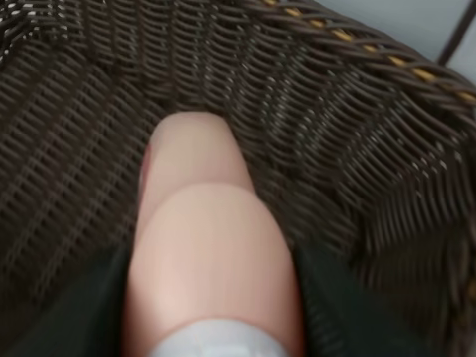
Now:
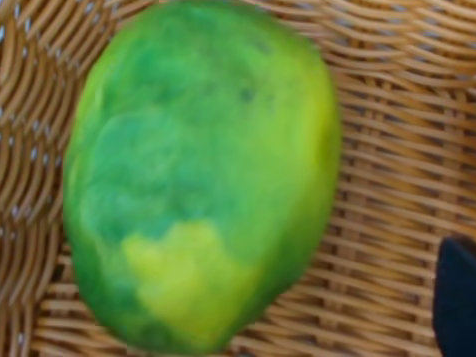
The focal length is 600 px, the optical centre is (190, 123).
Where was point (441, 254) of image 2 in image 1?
on the gripper
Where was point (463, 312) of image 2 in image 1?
on the gripper
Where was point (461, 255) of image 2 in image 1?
on the gripper
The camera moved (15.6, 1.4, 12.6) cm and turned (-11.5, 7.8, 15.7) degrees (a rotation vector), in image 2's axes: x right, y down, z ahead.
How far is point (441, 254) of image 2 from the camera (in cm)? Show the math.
In image 1: it moves with the camera, so can't triangulate
Depth ≈ 11.6 cm
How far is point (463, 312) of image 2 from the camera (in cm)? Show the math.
In image 1: it moves with the camera, so can't triangulate
Depth ≈ 10.7 cm
